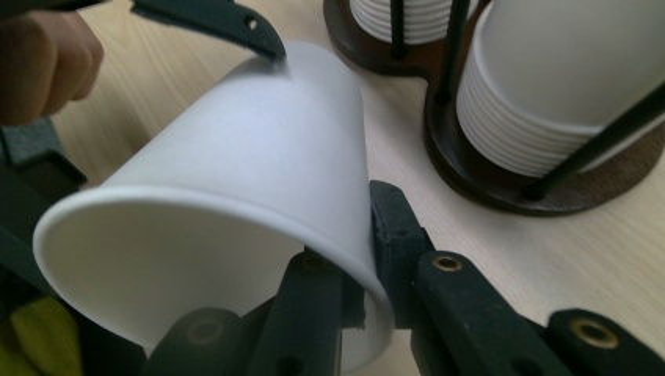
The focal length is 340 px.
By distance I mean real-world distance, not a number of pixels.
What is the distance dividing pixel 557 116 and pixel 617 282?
8.7cm

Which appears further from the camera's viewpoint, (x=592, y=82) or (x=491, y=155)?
(x=491, y=155)

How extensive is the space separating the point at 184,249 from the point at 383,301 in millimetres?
59

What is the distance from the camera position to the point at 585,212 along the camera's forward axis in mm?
158

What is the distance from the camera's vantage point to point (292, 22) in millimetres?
227

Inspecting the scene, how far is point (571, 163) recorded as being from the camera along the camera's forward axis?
12.0cm

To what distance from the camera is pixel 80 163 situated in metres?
0.218

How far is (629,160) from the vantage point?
15.1 cm

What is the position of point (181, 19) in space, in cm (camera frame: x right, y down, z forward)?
(-4.1, -4.5, 9.1)

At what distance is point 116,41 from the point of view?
25.0cm

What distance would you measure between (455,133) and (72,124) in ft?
0.810

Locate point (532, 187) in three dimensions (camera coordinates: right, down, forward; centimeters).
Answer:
(8.8, 0.0, 14.8)

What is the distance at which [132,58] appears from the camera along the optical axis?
241 millimetres

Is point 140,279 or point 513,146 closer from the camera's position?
point 140,279

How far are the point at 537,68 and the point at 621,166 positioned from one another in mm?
83

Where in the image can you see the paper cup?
(236, 180)

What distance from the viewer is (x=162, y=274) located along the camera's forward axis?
3.55 inches

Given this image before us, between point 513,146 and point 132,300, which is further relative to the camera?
point 513,146
